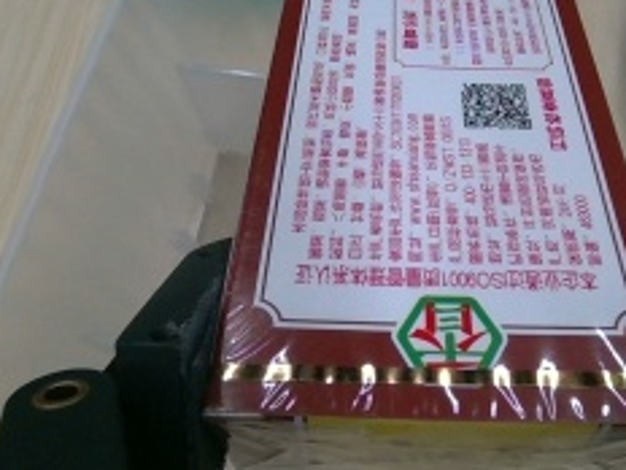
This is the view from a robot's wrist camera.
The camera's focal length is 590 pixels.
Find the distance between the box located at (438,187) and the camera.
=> From the viewpoint of this photo, the box located at (438,187) is 0.088 m away.
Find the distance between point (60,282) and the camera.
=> From the viewpoint of this photo, point (60,282) is 0.182 m away.
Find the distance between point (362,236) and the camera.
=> From the viewpoint of this photo, point (362,236) is 0.085 m away.
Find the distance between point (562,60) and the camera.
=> From the viewpoint of this photo, point (562,60) is 0.105 m away.
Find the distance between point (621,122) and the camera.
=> From the viewpoint of this photo, point (621,122) is 0.258 m away.
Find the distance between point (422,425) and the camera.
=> From the viewpoint of this photo, point (422,425) is 0.071 m away.
